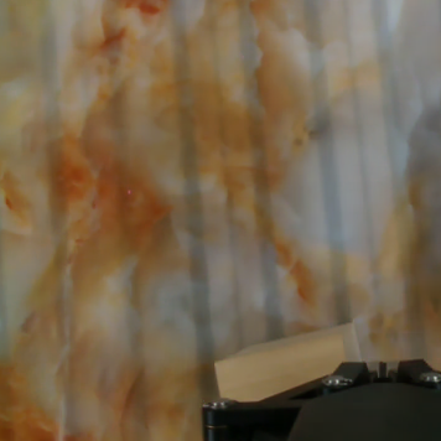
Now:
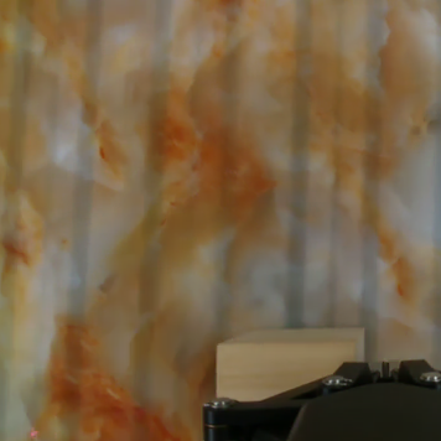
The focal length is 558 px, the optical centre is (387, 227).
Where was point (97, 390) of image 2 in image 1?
[29, 425]
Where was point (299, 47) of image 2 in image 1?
[179, 78]
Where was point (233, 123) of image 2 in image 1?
[126, 157]
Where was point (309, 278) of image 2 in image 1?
[213, 293]
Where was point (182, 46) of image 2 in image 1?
[70, 92]
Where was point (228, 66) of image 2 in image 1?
[115, 105]
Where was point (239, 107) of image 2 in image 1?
[130, 141]
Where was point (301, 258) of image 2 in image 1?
[204, 276]
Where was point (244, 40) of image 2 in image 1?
[127, 78]
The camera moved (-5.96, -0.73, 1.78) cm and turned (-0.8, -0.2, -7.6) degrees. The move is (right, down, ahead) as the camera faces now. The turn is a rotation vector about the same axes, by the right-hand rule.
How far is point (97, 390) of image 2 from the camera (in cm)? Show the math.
In image 1: (29, 425)
Lens distortion: small
Corrected for the turn = (29, 425) rotated by (0.8, 0.2, 7.6) degrees = (11, 367)
Parallax in x = 11 − 97 = -86 px
Pixels from centre = 11 − 387 = -376 px
Depth = (focal length × move right − pixels from centre × move ahead) ÷ parallax = (558 × (-5.96) − (-376) × 1.78) ÷ (-86) = (-3325.68 − (-669.28)) ÷ (-86) = -2656.4 ÷ (-86) = 30.9 cm
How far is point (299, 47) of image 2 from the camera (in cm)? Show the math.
In image 1: (179, 78)
Lens distortion: small
Corrected for the turn = (179, 78) rotated by (0.8, 0.2, 7.6) degrees = (202, 44)
Parallax in x = 202 − 299 = -97 px
Pixels from centre = 202 − 387 = -185 px
Depth = (focal length × move right − pixels from centre × move ahead) ÷ parallax = (558 × (-5.96) − (-185) × 1.78) ÷ (-97) = (-3325.68 − (-329.3)) ÷ (-97) = -2996.38 ÷ (-97) = 30.9 cm
